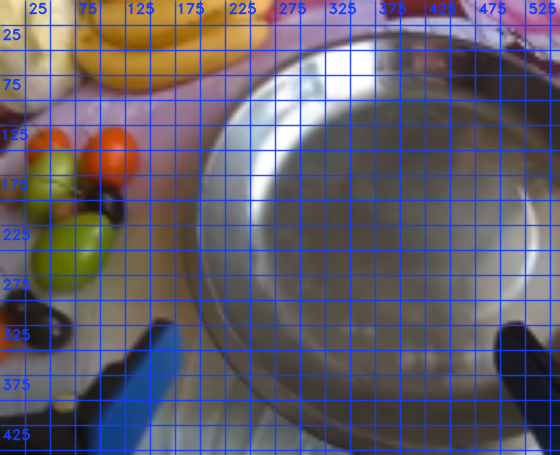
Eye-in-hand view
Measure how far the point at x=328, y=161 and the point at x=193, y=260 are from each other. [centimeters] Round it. 10 centimeters
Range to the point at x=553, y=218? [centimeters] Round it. 16 centimeters
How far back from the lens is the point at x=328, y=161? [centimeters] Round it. 21 centimeters
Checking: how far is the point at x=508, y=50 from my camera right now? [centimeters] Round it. 24 centimeters
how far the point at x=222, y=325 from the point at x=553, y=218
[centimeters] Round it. 18 centimeters
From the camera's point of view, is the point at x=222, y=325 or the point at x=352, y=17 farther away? the point at x=352, y=17
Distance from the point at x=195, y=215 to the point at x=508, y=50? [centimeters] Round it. 27 centimeters
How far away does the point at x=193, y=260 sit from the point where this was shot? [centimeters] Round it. 15 centimeters
